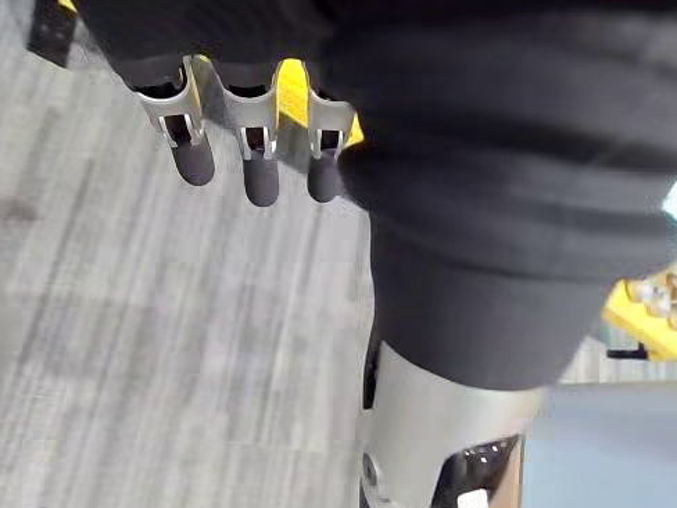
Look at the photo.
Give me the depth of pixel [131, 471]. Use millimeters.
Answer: Close to 562 millimeters.
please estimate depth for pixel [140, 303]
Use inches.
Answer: Around 23.4 inches.
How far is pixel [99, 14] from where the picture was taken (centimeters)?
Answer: 7.5 centimeters.
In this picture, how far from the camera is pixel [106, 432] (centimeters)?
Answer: Approximately 54.9 centimeters.
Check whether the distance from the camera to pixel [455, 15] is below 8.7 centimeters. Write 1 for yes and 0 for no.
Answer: 1
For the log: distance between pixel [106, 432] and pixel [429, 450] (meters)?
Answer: roughly 0.607 meters
